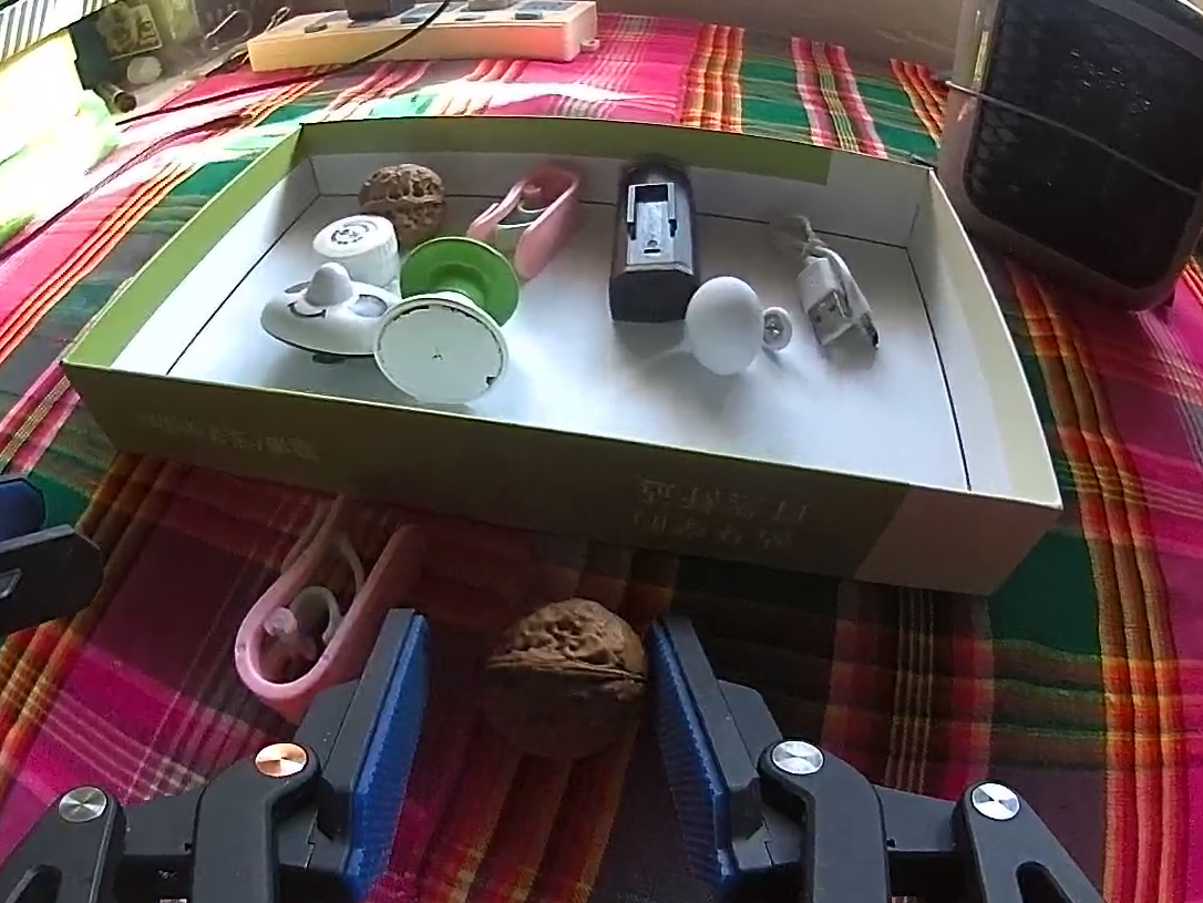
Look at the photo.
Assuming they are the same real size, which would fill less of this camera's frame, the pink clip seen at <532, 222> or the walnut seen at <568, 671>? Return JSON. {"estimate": "the pink clip"}
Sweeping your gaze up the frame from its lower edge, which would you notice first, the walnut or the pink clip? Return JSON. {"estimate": "the walnut"}
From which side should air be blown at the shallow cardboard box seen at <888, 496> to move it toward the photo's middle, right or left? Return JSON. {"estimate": "right"}
